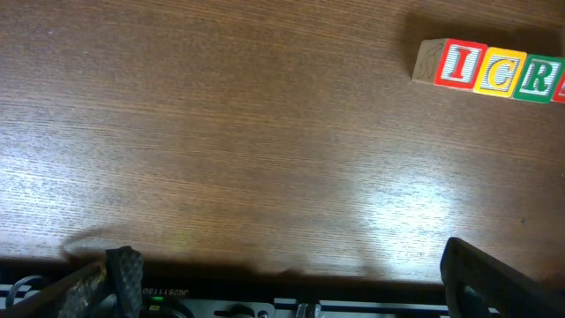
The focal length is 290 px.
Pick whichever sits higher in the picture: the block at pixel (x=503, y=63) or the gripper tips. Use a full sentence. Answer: The block at pixel (x=503, y=63) is higher in the picture.
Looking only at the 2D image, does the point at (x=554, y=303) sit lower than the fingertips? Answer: Yes.
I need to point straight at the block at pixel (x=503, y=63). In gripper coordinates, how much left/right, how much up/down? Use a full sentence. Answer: In the gripper's frame, pointing the fingers straight at the block at pixel (x=503, y=63) calls for a shift of 14.9 cm to the right and 4.7 cm up.
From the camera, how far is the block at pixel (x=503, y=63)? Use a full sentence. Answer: From the lens, the block at pixel (x=503, y=63) is about 19.0 cm away.
